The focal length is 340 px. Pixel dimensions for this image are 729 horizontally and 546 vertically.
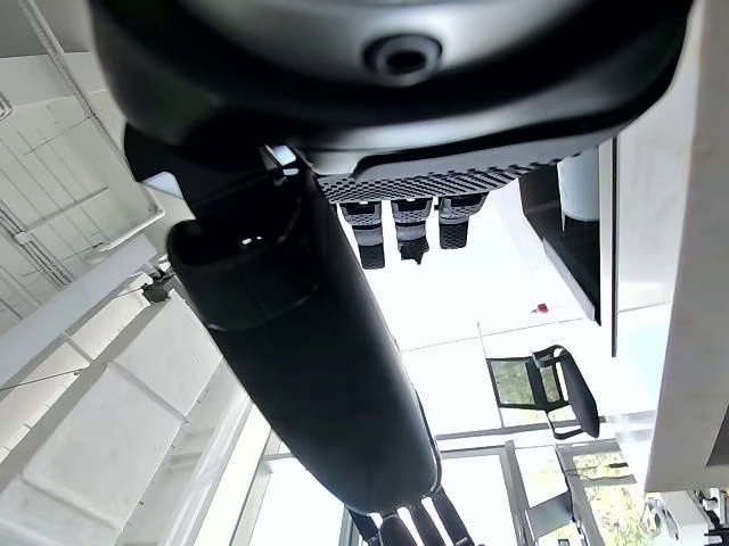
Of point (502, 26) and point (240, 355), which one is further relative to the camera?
point (240, 355)

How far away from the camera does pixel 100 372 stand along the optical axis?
1.569 metres

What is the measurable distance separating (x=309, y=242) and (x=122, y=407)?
2.012 metres

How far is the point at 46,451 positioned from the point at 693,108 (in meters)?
1.944

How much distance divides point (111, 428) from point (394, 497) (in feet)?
6.437

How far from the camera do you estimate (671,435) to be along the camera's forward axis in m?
0.291

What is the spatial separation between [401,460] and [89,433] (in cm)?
192.1

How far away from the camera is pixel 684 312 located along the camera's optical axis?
0.217 metres

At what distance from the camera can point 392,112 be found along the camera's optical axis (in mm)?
49

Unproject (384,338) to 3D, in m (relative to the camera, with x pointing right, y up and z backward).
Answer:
(0.005, -0.012, -0.078)

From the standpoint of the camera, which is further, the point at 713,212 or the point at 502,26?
the point at 713,212

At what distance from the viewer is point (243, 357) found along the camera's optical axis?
70mm

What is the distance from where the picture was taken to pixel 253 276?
0.061 m

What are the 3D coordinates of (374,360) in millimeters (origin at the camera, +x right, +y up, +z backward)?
(2, -16, -75)

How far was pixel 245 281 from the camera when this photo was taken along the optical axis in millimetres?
61

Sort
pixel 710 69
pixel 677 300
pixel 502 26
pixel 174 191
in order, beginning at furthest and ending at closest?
1. pixel 677 300
2. pixel 710 69
3. pixel 174 191
4. pixel 502 26

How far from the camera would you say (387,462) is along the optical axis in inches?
3.40

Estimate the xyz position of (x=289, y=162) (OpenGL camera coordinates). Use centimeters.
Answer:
(-1.3, 2.3, -6.3)

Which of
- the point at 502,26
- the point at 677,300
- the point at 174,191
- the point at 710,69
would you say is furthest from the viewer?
the point at 677,300

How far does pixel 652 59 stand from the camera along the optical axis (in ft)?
0.148

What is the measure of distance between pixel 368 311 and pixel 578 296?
1.479ft

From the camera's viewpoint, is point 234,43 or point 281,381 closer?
point 234,43

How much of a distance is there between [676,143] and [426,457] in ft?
0.656
